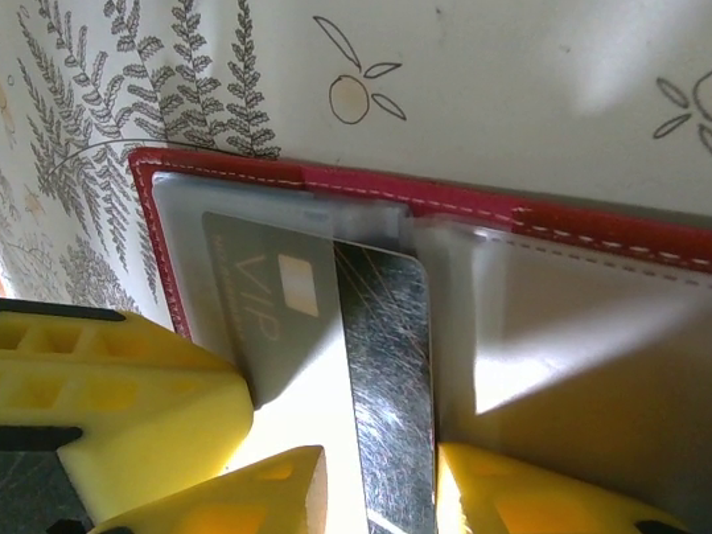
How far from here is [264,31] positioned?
0.091m

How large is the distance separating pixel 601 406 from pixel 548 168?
3.5cm

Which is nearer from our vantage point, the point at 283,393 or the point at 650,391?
the point at 650,391

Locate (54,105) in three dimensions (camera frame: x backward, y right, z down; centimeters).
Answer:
(-16.7, -9.6, -5.2)

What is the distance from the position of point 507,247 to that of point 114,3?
109 millimetres

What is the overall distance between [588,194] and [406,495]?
2.72 inches

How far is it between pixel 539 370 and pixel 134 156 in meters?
0.118

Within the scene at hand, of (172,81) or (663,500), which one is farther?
(172,81)

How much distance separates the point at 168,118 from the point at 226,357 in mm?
59

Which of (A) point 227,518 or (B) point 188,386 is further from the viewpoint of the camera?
(B) point 188,386

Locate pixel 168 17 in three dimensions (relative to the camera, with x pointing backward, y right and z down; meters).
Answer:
(-0.109, -0.039, -0.052)

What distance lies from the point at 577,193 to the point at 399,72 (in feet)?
0.103

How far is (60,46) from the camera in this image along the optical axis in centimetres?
14.9

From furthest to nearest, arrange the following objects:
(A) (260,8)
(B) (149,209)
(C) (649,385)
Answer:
(B) (149,209) → (A) (260,8) → (C) (649,385)

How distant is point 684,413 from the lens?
64 mm

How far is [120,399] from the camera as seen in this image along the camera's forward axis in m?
0.103

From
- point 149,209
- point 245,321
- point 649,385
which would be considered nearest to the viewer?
point 649,385

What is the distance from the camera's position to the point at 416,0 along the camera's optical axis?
0.228 ft

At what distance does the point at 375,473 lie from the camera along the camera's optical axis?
10.5cm

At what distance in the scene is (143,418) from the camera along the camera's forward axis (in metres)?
0.097

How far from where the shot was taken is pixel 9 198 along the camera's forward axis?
245 millimetres

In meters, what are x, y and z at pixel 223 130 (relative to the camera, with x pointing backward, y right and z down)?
(-0.110, -0.028, -0.029)

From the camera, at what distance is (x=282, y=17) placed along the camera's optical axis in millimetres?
87
